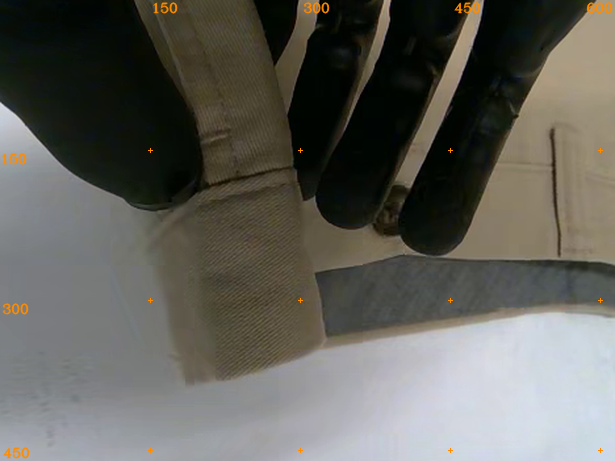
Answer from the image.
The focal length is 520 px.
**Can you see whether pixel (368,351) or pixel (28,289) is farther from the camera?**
pixel (368,351)

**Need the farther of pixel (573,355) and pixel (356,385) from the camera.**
pixel (573,355)

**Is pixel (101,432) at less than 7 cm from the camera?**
nope

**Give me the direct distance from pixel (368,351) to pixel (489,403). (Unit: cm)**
5.7 cm

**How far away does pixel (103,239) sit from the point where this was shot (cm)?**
17.9 cm

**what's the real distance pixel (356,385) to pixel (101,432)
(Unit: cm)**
9.2 cm

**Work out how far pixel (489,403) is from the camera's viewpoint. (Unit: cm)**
21.3 cm

